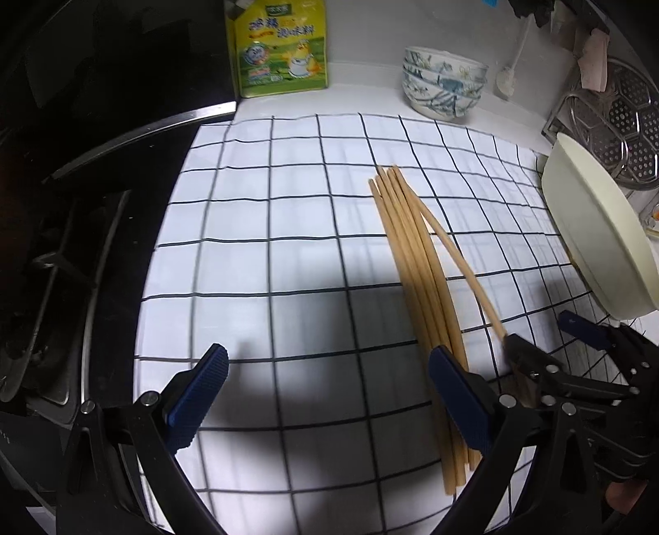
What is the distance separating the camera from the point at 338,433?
0.117m

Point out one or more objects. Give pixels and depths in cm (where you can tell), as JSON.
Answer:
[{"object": "glossy printed yellow-green pouch", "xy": [280, 45]}, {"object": "dark grid", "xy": [312, 214], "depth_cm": 18.2}, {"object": "perforated polished steel tray", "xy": [626, 123]}]

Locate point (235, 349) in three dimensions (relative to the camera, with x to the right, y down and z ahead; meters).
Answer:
(-0.053, 0.042, 0.132)

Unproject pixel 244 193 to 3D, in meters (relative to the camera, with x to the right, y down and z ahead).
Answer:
(-0.066, -0.065, 0.184)

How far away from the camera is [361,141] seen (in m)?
0.225

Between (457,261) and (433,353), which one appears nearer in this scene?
(433,353)

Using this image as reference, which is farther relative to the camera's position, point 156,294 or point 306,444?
point 156,294

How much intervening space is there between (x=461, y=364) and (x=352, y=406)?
73mm

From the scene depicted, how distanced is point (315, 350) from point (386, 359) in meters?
0.042

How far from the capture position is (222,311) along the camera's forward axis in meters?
0.140

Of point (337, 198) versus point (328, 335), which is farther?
point (337, 198)

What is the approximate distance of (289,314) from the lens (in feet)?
0.481

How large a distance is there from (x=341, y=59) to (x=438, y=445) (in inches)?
18.59

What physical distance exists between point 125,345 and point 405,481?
0.200 meters

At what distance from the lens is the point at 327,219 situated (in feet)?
0.593

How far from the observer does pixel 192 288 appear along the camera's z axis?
0.142 m

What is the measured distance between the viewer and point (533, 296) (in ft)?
0.541

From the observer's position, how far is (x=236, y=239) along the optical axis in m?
0.163
